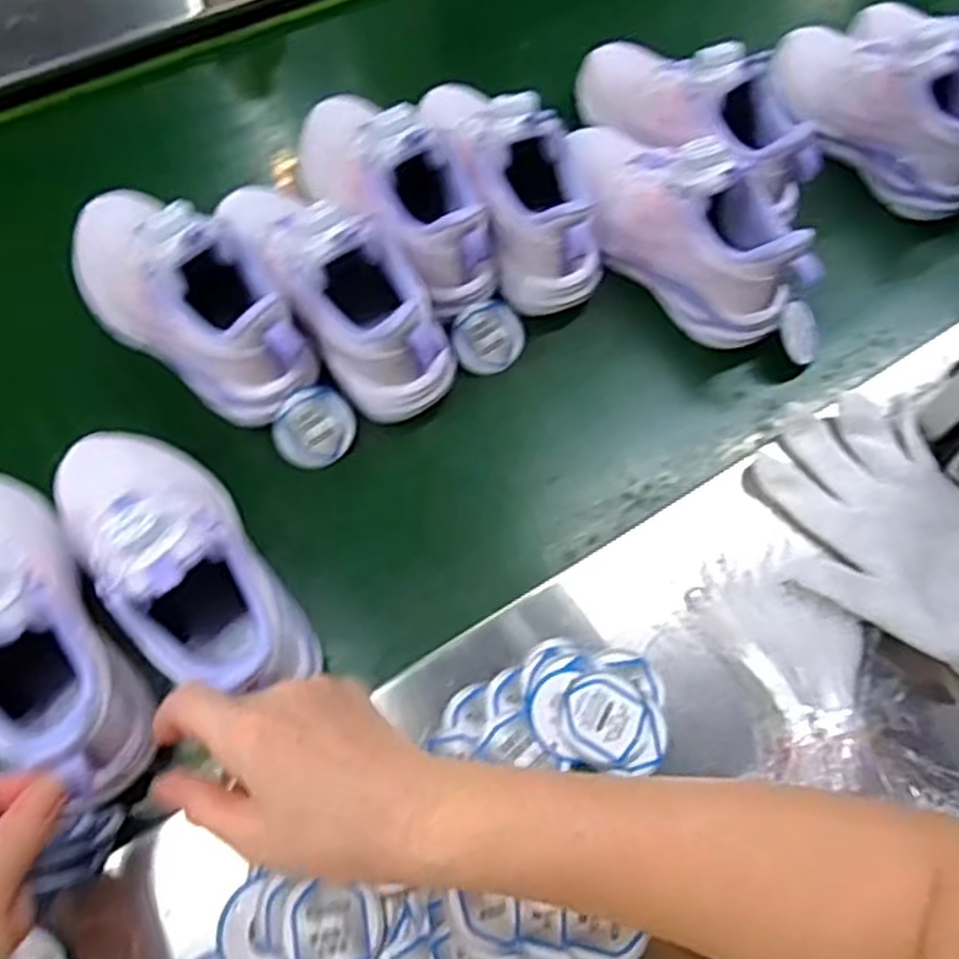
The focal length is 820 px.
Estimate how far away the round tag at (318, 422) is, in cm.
53.2
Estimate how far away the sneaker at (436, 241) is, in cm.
57.2
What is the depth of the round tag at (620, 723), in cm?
43.3
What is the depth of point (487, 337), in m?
0.566
